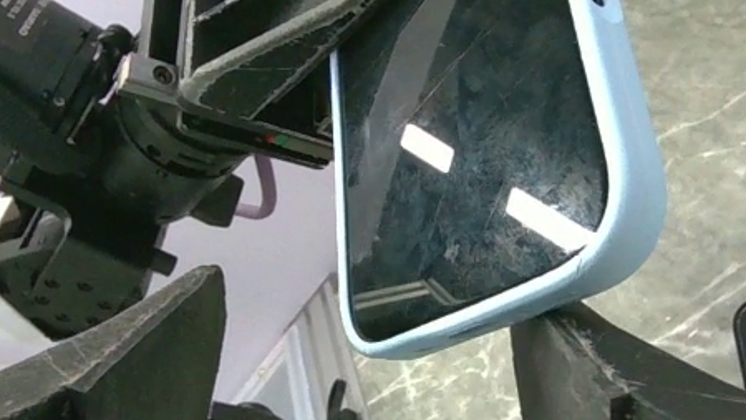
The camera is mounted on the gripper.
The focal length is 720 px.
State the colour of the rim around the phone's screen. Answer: The rim around the phone's screen is light blue.
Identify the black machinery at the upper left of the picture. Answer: Part of a robot arm
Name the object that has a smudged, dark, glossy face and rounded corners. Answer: A smartphone in a case
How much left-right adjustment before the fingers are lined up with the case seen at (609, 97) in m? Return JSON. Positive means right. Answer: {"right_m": 0.036}
